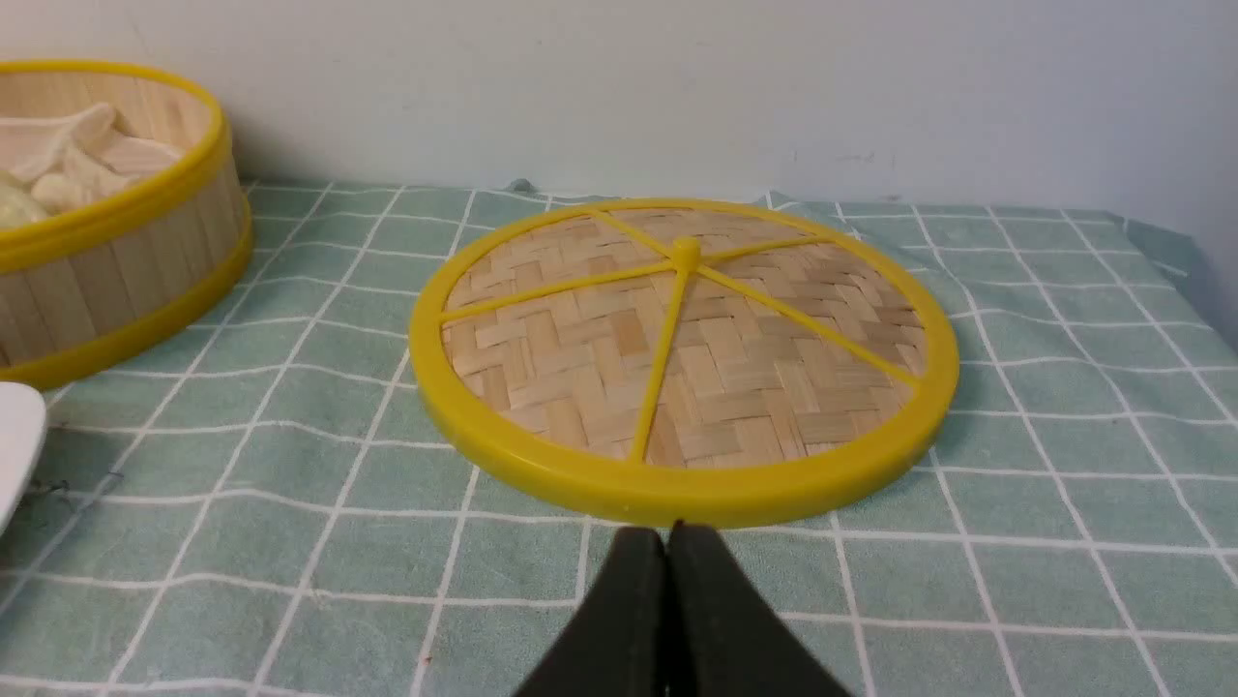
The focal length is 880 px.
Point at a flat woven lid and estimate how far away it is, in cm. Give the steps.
Pixel: (683, 357)
Endpoints: (413, 363), (958, 363)
Span in pixels = 958 - 413 = 545 px
Real span ≈ 23.6 cm
Depth = focal length · real span / span in pixels = 880 · 23.6 / 545 = 38.1 cm
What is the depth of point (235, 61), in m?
0.529
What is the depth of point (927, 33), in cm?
50.8
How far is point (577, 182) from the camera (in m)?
0.569
